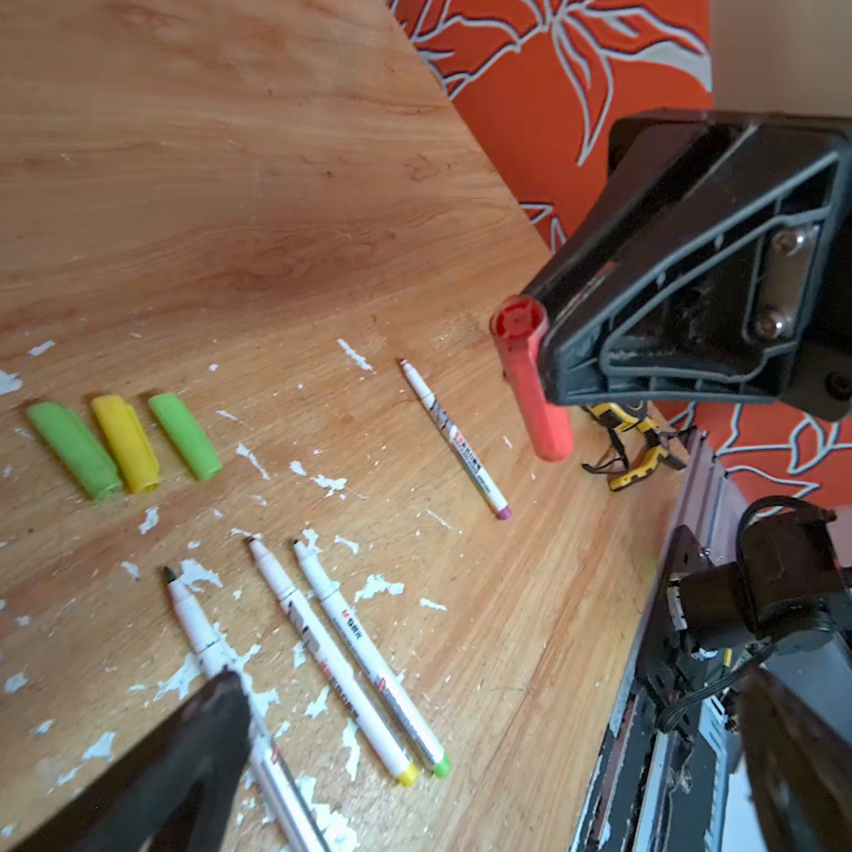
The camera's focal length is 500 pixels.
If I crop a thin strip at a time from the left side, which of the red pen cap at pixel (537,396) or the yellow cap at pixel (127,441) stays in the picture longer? The red pen cap.
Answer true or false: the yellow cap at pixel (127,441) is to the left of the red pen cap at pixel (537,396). True.
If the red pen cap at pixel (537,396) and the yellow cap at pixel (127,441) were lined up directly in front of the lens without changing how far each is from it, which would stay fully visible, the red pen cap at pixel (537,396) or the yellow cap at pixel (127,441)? The red pen cap.
